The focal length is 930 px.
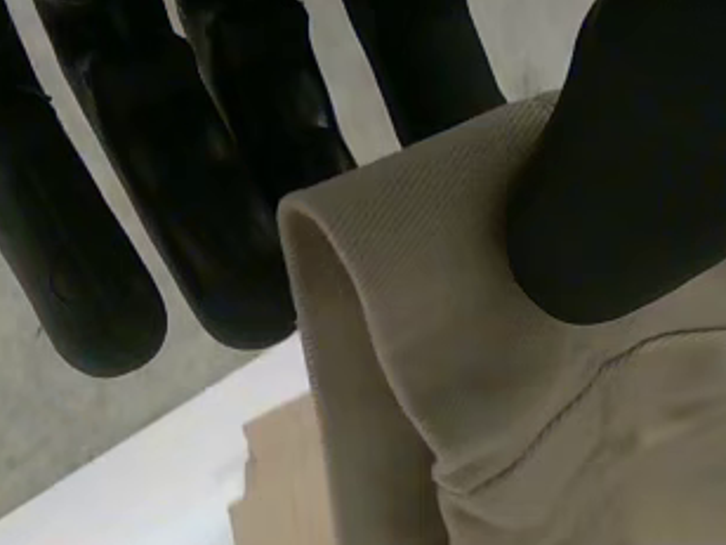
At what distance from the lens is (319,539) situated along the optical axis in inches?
15.93

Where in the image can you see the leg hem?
[394, 232]

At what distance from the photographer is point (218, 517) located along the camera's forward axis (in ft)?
1.569

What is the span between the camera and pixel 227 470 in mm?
528

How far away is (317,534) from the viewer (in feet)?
1.345

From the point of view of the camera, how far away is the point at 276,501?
455mm

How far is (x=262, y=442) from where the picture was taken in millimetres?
522

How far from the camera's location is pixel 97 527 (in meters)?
0.542

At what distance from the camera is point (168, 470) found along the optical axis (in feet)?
1.880
